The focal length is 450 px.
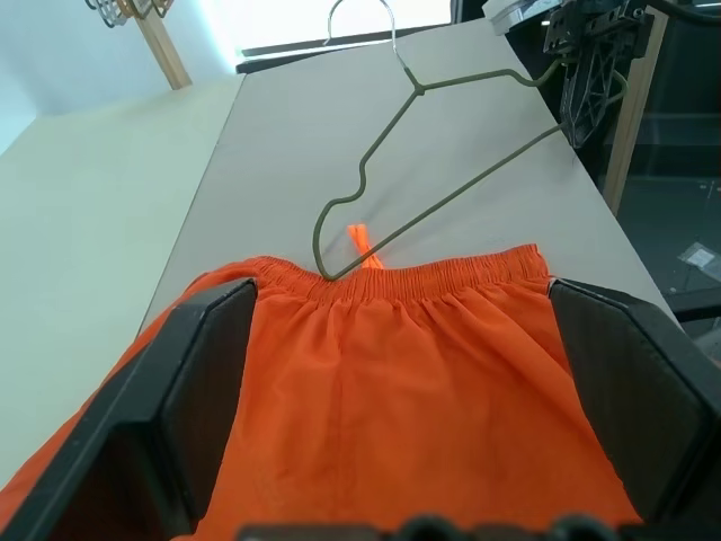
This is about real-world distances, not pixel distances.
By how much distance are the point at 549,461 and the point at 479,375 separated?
0.184 ft

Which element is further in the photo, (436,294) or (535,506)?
(436,294)

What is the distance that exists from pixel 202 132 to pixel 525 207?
1.454 ft

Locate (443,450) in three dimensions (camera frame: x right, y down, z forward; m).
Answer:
(0.043, 0.094, 0.229)

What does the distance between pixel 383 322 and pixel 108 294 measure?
0.888ft

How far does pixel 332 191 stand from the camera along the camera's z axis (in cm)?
43.2

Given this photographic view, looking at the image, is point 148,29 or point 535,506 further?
point 148,29

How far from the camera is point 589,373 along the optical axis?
8.9 cm

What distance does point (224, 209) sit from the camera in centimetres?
45.6

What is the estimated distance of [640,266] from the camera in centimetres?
29.8

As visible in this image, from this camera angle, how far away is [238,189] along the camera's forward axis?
0.477 m

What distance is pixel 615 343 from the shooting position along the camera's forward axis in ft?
0.257

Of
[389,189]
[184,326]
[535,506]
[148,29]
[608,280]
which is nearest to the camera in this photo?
[184,326]

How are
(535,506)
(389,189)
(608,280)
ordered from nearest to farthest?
(535,506)
(608,280)
(389,189)

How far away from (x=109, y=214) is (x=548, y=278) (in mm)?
469

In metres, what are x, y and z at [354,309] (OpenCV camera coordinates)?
(-0.004, 0.027, 0.306)

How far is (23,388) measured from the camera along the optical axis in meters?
0.349

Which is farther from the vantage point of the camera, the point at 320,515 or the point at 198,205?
the point at 198,205

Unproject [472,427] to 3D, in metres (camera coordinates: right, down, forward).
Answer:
(0.059, 0.084, 0.234)

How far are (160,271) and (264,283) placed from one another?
0.140 meters

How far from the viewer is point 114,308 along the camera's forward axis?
38.9 cm

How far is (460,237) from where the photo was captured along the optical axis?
0.352 m

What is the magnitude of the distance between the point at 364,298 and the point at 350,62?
0.470 m
